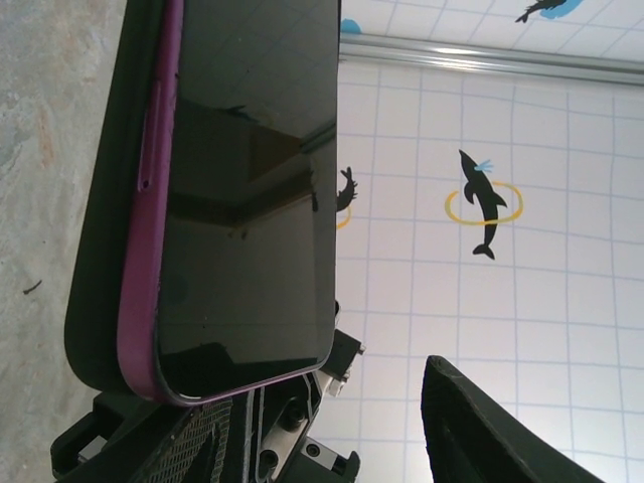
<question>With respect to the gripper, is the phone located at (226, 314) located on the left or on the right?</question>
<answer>Left</answer>
